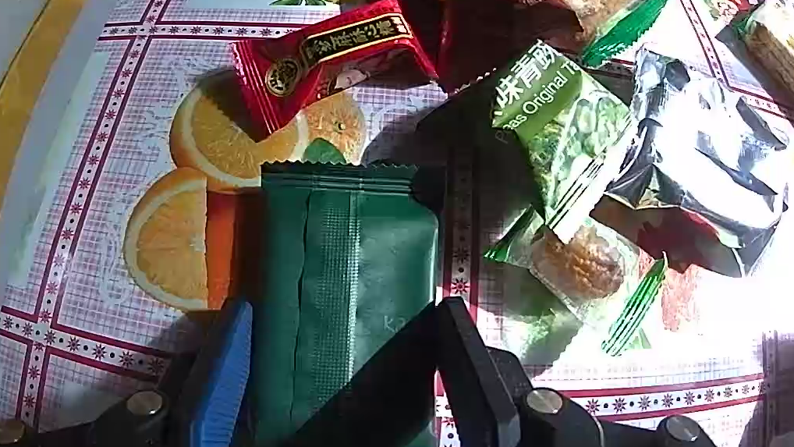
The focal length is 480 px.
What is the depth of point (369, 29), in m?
0.147
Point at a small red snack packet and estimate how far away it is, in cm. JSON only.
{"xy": [295, 69], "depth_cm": 14.9}
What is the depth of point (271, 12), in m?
0.178
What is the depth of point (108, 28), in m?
0.178
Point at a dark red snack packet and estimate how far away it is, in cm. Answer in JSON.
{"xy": [473, 2], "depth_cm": 14.2}
